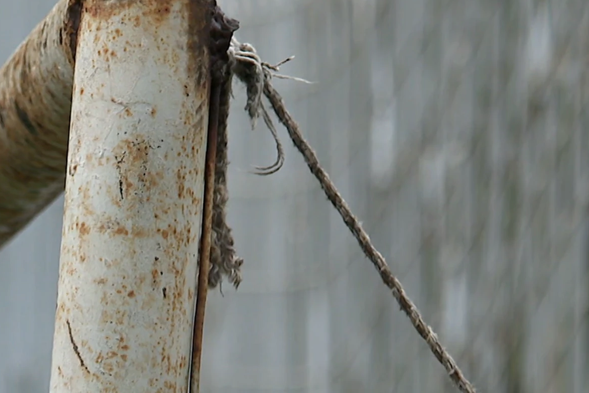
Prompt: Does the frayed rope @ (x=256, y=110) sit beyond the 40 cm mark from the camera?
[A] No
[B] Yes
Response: [B]

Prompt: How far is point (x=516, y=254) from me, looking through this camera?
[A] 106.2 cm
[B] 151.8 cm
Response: [A]

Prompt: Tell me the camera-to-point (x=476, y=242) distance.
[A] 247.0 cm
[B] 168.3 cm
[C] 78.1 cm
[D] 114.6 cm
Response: [D]

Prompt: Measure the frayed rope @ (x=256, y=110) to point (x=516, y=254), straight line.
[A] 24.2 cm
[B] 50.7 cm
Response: [B]

